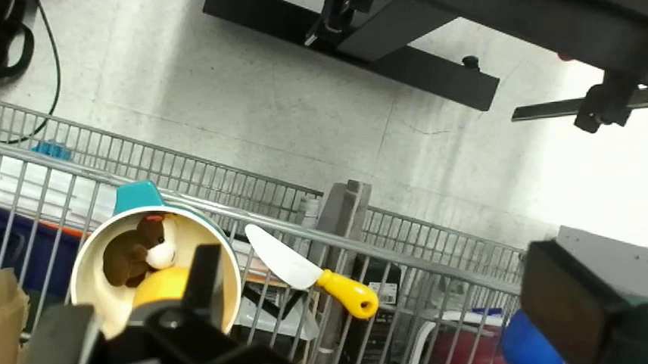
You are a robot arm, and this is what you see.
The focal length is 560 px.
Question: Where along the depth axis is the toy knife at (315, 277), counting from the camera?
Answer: The toy knife at (315, 277) sits about 471 millimeters away.

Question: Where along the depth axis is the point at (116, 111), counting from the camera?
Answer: The point at (116, 111) sits about 1123 millimeters away.

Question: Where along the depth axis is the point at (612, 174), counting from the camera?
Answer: The point at (612, 174) sits about 1313 millimeters away.

